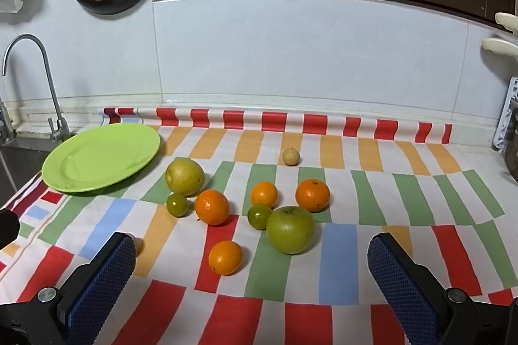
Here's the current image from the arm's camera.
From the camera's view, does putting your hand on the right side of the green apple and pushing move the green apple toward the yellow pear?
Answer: Yes
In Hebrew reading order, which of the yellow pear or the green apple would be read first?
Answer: The green apple
